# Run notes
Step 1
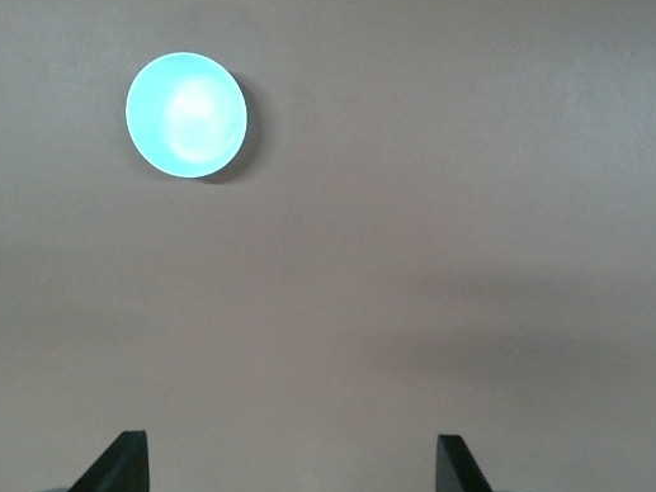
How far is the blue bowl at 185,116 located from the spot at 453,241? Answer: roughly 323 millimeters
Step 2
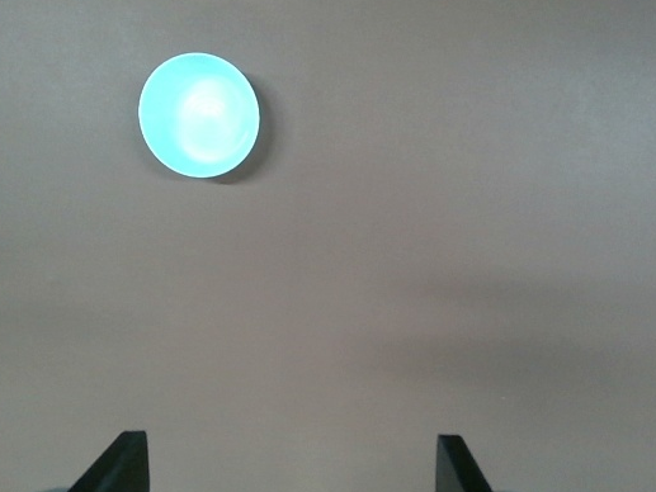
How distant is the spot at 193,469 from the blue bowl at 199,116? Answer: roughly 426 millimeters
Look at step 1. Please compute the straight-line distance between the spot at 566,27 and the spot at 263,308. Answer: roughly 445 millimeters
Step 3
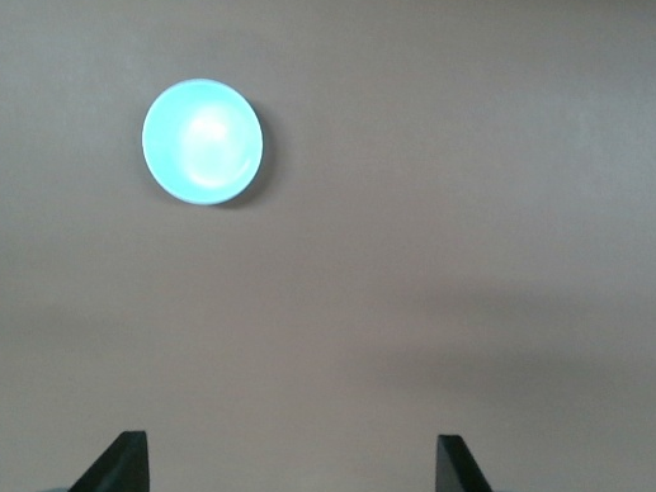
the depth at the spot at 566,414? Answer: roughly 570 millimeters
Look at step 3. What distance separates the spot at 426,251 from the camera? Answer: roughly 547 millimeters
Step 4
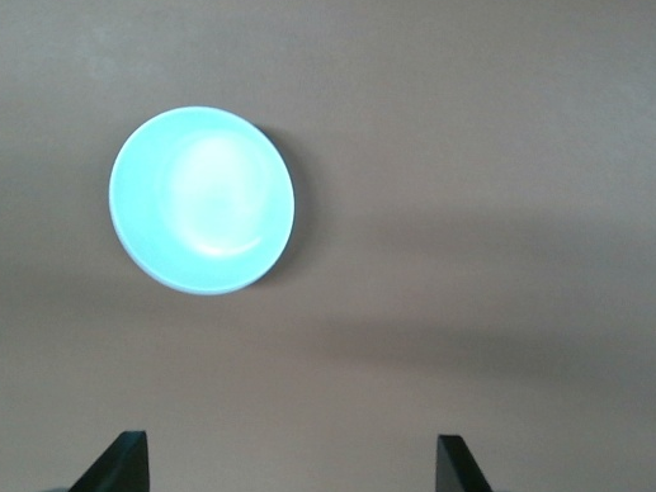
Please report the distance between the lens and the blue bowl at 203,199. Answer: roughly 353 millimeters
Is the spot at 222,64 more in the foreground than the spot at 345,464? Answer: yes
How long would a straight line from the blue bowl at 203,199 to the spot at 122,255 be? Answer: roughly 78 millimeters
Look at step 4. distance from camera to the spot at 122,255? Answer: roughly 367 millimeters
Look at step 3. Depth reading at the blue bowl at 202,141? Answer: roughly 530 millimeters
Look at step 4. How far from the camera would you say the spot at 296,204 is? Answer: roughly 354 millimeters
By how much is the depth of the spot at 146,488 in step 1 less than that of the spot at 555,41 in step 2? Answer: 369 millimeters
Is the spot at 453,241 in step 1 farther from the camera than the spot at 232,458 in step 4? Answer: yes
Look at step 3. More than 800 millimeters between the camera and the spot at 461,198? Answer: no
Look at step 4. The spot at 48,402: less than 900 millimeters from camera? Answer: yes
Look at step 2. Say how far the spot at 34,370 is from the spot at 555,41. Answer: roughly 697 millimeters
